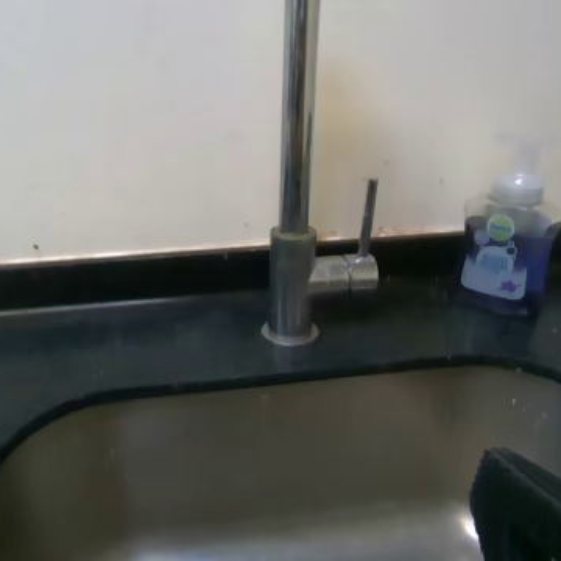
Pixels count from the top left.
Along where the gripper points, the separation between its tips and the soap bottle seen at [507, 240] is 14.1 inches.
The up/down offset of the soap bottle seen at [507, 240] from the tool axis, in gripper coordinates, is 4.1 inches down.
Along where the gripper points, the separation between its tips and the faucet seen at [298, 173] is 12.3 inches.
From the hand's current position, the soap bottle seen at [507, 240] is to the right.
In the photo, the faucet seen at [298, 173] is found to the right of the gripper.
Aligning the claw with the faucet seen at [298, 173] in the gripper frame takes 2.0 inches right and 1.3 inches down.
